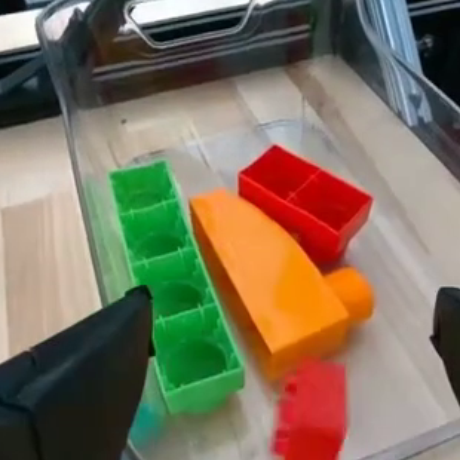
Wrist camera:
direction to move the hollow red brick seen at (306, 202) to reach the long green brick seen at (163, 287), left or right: left
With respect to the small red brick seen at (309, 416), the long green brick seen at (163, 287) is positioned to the left in the frame.
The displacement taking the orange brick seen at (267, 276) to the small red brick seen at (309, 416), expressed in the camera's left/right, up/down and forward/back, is 1.4 centimeters to the right, 4.7 centimeters down and 3.9 centimeters back.
